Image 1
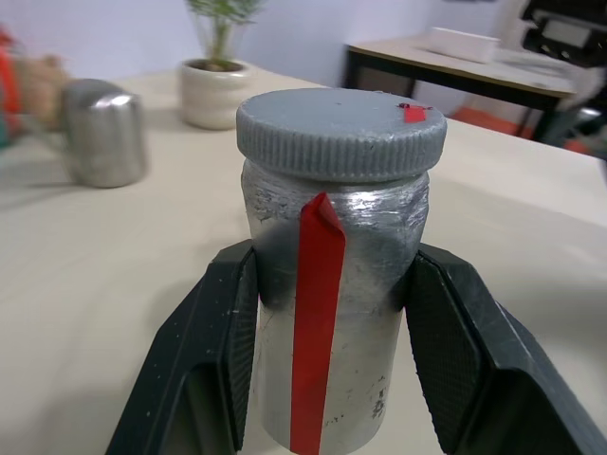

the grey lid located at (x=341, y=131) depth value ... 2.7 inches
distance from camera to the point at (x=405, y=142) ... 2.7 inches
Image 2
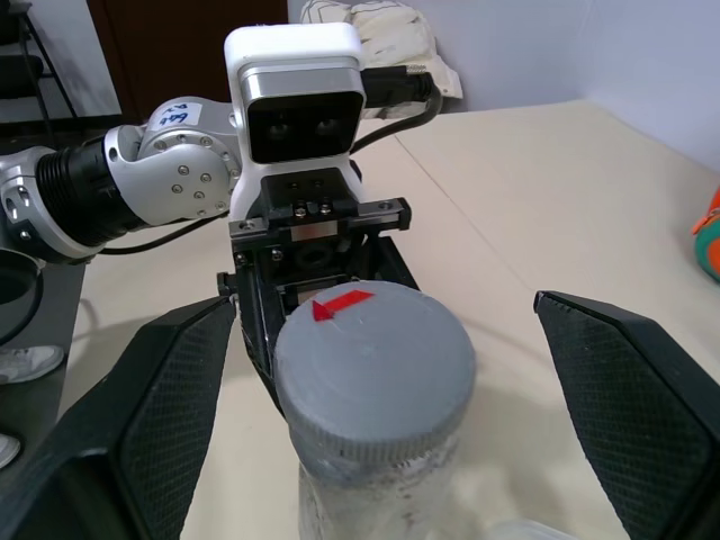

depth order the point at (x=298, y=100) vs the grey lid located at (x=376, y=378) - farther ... The point at (x=298, y=100)
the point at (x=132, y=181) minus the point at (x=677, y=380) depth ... 7.0 inches
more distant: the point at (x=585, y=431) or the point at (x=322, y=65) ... The point at (x=322, y=65)
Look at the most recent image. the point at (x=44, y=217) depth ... 9.7 inches
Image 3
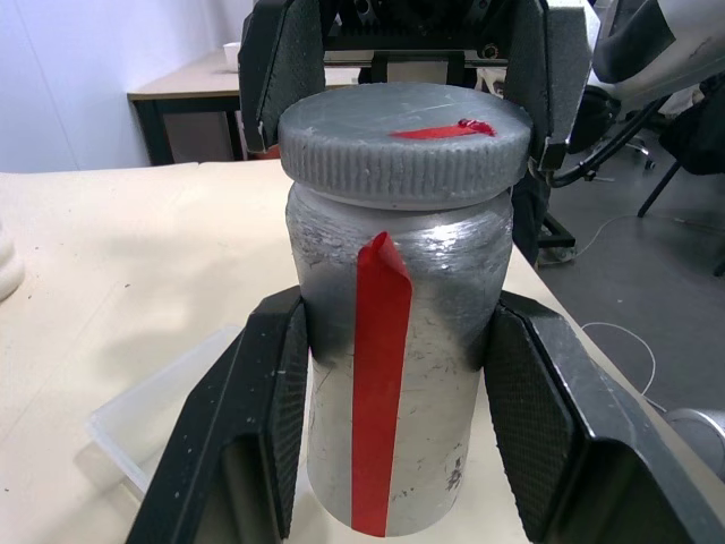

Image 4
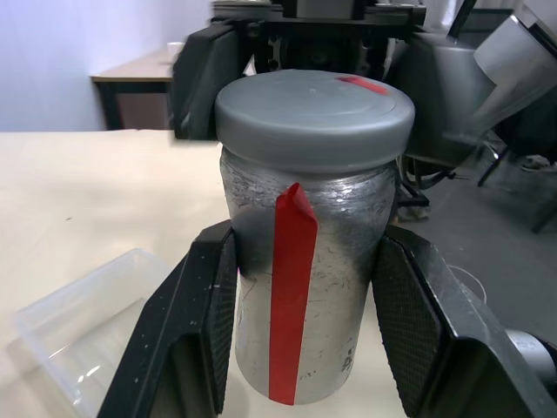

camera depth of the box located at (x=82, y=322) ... 11.3 inches
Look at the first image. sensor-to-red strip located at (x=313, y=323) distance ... 3.3 inches
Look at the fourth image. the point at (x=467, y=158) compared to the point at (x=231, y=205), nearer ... The point at (x=467, y=158)
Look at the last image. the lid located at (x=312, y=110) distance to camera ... 2.9 inches
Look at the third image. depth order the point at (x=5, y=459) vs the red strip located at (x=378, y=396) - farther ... The point at (x=5, y=459)
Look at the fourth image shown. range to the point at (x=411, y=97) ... 3.3 inches
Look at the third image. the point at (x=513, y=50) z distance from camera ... 3.8 inches
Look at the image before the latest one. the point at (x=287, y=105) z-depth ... 3.7 inches
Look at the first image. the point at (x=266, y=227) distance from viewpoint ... 3.2 inches
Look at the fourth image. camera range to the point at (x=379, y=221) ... 3.2 inches
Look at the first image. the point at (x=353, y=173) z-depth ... 2.7 inches
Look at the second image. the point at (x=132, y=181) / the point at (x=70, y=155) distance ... 1.7 inches
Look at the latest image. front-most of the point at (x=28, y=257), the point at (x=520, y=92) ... The point at (x=520, y=92)
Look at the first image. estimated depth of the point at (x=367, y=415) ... 4.0 inches
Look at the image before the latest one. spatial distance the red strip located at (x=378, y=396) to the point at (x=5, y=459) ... 11.7 inches
